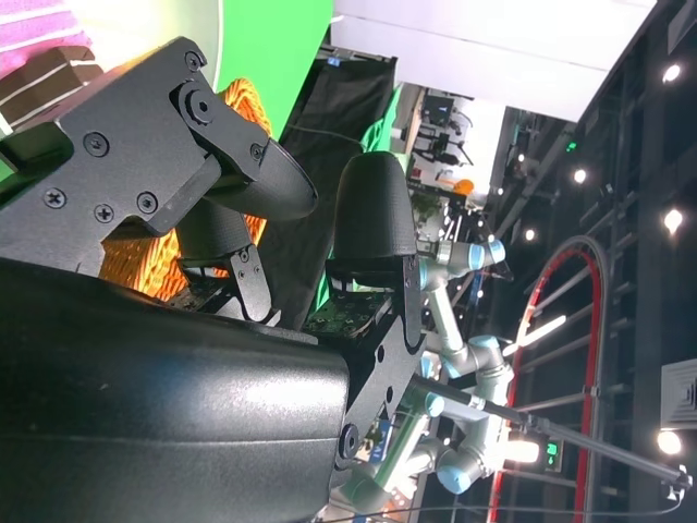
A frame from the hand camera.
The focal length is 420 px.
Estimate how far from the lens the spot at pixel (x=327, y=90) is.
Roughly 1459 mm from the viewpoint.
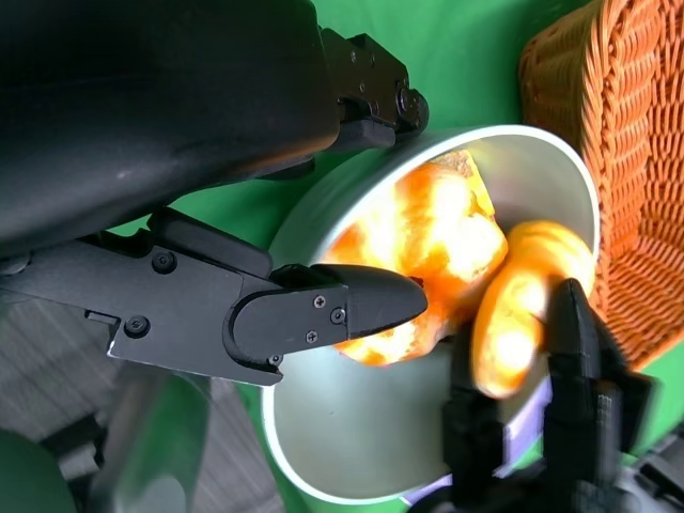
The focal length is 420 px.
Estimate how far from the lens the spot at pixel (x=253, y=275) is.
Roughly 121 mm from the viewpoint.
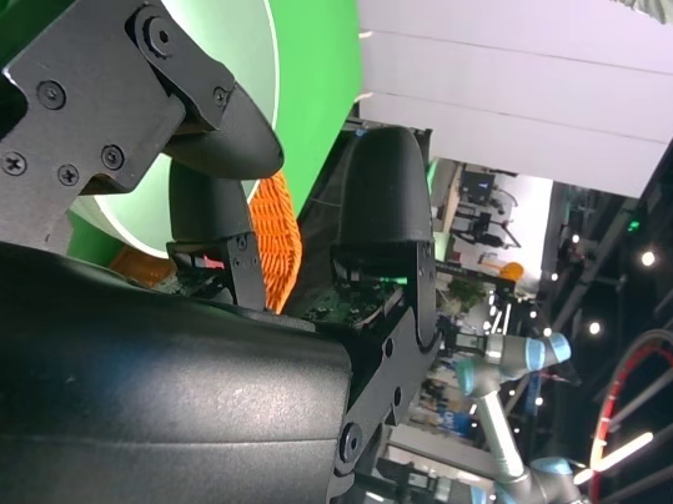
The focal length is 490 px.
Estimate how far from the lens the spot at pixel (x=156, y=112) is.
Roughly 115 mm from the viewpoint.
